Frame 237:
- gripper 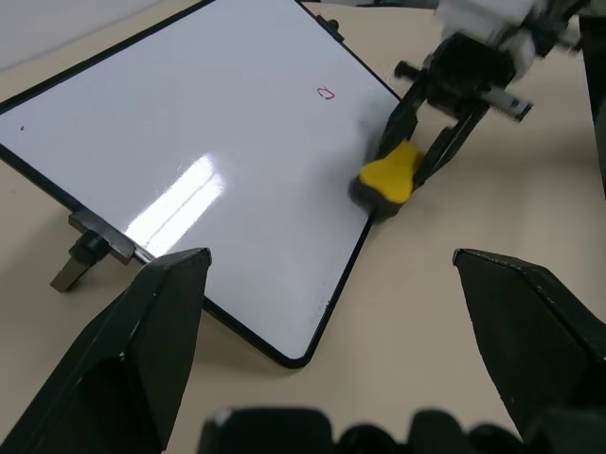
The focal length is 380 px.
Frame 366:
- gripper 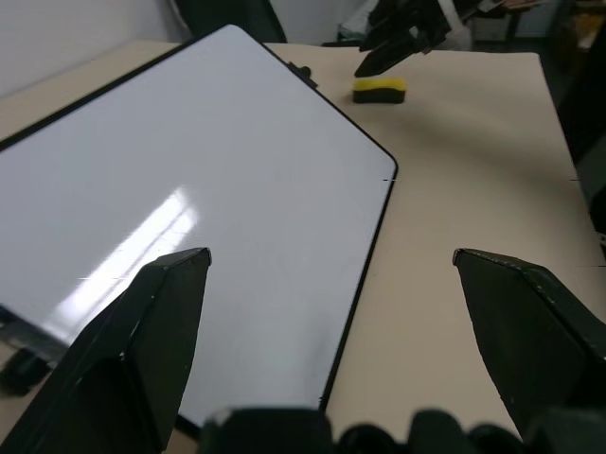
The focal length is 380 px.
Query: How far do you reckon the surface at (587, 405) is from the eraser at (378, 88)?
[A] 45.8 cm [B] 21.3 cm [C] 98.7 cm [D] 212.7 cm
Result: [A] 45.8 cm
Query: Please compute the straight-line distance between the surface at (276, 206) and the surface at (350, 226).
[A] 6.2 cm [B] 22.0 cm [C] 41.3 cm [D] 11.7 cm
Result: [A] 6.2 cm
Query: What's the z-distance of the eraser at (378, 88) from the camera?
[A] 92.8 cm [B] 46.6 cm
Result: [B] 46.6 cm
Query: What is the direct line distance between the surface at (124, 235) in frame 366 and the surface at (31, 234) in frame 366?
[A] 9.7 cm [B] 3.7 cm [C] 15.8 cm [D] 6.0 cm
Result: [B] 3.7 cm
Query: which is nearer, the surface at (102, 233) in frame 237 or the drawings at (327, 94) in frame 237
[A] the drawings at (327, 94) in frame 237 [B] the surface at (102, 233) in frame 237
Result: [B] the surface at (102, 233) in frame 237
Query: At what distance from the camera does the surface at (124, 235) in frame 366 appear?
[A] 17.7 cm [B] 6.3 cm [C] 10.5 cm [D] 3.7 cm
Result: [A] 17.7 cm
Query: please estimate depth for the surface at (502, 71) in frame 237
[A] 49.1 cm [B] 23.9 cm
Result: [B] 23.9 cm
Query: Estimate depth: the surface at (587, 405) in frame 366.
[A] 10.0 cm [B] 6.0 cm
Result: [B] 6.0 cm
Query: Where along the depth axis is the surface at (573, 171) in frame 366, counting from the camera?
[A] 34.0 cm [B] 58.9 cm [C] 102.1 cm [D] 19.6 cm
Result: [A] 34.0 cm
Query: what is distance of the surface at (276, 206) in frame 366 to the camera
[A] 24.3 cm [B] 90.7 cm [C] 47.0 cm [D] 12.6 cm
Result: [A] 24.3 cm
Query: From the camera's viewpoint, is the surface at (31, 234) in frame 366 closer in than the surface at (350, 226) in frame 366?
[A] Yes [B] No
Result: [A] Yes
